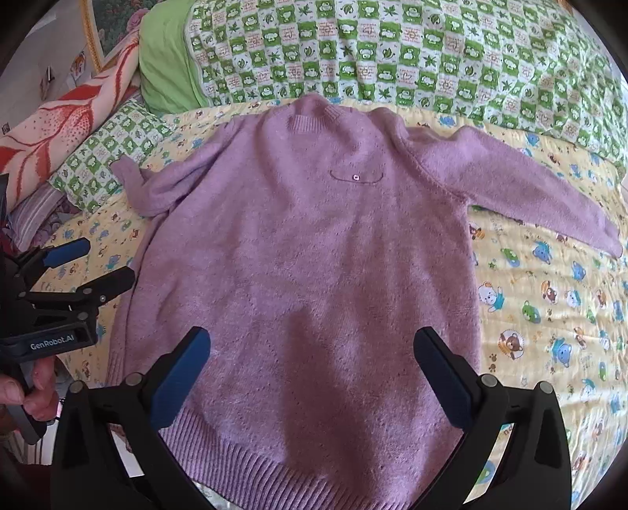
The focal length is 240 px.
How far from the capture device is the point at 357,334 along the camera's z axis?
0.196 meters

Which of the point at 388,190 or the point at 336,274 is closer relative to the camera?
the point at 336,274

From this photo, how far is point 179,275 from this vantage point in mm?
253

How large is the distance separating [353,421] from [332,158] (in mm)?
340

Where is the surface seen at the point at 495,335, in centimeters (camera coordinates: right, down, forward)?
(17.1, 7.1, 16.8)

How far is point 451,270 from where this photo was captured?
0.696ft

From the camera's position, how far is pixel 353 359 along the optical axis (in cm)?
18.0

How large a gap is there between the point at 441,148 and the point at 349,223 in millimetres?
188

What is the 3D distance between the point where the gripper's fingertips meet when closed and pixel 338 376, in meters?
0.073

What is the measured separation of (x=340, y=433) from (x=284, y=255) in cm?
19.1

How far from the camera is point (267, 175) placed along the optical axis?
34.7 centimetres

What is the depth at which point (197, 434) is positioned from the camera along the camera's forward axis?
0.468 ft

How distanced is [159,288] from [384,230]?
270mm

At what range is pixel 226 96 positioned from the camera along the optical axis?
50.6 cm

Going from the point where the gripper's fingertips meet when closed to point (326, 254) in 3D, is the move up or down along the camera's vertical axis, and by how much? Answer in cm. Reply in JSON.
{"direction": "up", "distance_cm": 4.2}

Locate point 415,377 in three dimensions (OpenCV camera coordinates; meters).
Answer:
(0.078, 0.090, 0.154)

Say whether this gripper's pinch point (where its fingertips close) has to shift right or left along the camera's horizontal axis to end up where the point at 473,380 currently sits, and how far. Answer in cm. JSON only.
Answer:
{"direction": "right", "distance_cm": 5.5}

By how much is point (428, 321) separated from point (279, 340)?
13.4 centimetres

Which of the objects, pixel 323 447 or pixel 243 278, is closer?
pixel 323 447

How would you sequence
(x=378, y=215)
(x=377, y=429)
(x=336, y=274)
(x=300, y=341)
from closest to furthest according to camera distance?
(x=377, y=429) < (x=300, y=341) < (x=336, y=274) < (x=378, y=215)

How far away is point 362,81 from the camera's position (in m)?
0.390

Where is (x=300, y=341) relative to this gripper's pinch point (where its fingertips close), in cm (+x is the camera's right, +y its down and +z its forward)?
(-1.1, 3.6, 7.5)

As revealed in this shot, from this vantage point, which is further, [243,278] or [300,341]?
[243,278]

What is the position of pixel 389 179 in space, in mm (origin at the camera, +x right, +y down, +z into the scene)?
(111, -113, 318)

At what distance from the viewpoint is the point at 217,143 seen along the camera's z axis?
37.4cm

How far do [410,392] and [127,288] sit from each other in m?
0.230

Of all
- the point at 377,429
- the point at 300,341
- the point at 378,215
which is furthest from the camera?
the point at 378,215
